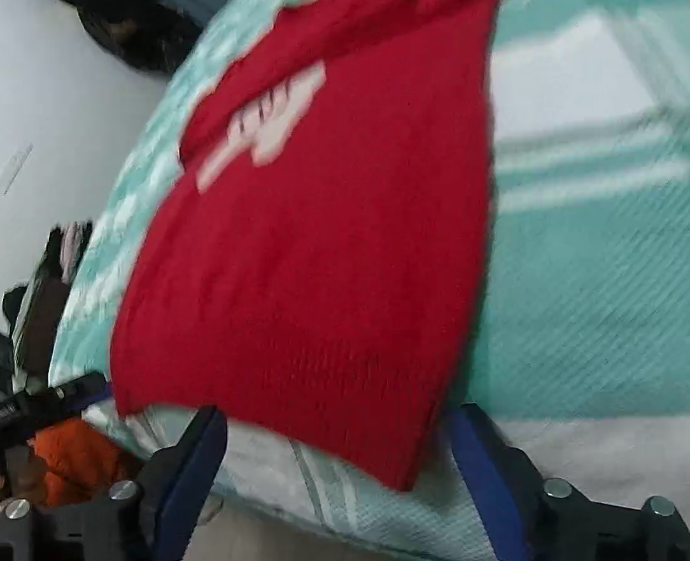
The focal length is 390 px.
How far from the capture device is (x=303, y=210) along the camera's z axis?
191mm

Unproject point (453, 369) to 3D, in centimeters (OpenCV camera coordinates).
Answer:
(3.4, 2.7, 11.6)

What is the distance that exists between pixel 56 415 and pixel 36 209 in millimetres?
2043

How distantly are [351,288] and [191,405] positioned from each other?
12.0 centimetres

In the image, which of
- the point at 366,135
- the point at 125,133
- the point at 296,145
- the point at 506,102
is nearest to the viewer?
the point at 506,102

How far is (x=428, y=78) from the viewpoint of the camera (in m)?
0.18

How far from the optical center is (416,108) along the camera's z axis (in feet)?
0.57

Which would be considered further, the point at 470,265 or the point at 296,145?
the point at 296,145

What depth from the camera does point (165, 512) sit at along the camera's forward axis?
67 mm

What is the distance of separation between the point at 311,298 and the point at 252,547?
902mm

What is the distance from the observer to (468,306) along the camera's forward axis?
0.12 meters

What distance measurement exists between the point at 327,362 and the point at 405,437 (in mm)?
43

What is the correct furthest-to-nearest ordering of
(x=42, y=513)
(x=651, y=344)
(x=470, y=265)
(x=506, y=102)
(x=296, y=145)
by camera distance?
1. (x=296, y=145)
2. (x=506, y=102)
3. (x=470, y=265)
4. (x=651, y=344)
5. (x=42, y=513)

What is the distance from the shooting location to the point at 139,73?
6.997 feet

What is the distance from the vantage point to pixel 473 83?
159mm

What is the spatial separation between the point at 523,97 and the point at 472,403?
12.4 centimetres

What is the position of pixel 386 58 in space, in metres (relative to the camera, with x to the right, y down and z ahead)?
(0.027, -0.142, 0.221)

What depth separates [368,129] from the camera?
0.19m

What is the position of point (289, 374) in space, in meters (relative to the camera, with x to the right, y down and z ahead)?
(-0.023, 0.038, 0.155)

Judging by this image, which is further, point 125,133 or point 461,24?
point 125,133

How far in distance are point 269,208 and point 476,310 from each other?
0.440 ft

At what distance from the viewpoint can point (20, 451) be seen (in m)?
0.23

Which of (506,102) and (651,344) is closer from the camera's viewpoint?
(651,344)
